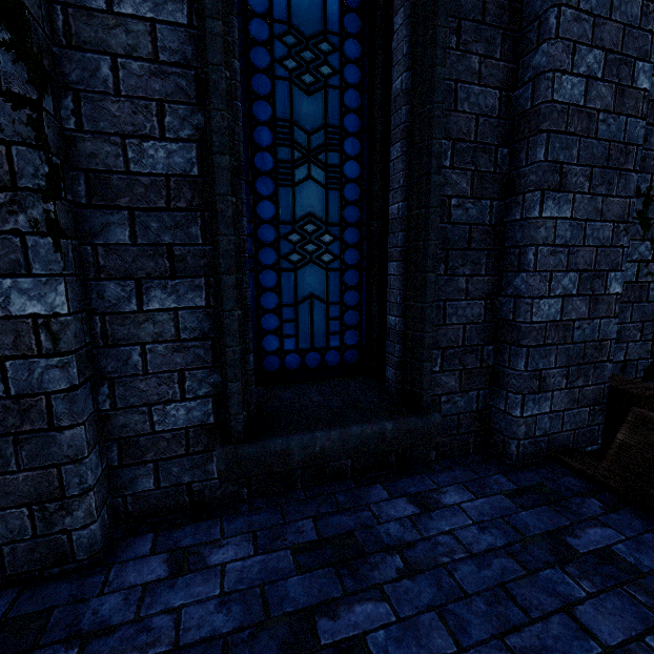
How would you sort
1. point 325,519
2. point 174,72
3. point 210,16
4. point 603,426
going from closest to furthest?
point 210,16 → point 174,72 → point 325,519 → point 603,426

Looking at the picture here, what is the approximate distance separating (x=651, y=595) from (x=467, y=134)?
112 inches

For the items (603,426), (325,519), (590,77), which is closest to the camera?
(325,519)

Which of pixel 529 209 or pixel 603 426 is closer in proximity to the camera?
pixel 529 209

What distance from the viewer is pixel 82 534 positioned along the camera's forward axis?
177cm

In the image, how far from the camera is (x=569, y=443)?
280 cm

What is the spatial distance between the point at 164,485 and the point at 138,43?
2499 mm

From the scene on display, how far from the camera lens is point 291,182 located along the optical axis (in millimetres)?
2523

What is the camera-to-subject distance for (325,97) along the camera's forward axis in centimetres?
251

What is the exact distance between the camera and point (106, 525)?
195cm

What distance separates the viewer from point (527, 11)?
233cm

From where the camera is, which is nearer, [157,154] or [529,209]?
[157,154]

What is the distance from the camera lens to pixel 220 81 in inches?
65.3

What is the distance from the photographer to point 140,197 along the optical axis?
6.13 feet

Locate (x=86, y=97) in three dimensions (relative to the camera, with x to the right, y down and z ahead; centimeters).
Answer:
(-122, -117, 173)

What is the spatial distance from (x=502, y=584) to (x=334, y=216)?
251cm

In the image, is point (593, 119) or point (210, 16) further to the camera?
point (593, 119)

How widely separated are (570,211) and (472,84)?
1.14 metres

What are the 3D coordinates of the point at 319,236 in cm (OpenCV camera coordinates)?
(-6, -71, 264)

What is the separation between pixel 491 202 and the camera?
8.36ft

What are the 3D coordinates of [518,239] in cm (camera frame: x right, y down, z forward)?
(142, -65, 248)

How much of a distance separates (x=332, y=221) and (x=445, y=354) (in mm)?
1374

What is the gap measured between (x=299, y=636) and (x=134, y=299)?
6.07 feet
